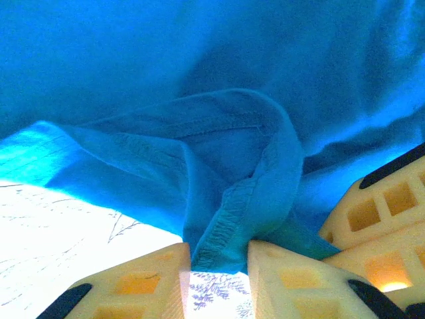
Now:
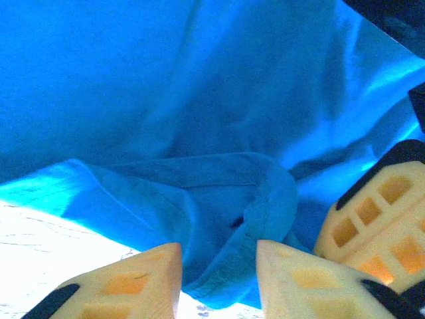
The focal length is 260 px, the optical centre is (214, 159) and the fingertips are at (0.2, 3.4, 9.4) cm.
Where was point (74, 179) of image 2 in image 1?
[49, 144]
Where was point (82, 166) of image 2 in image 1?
[54, 129]
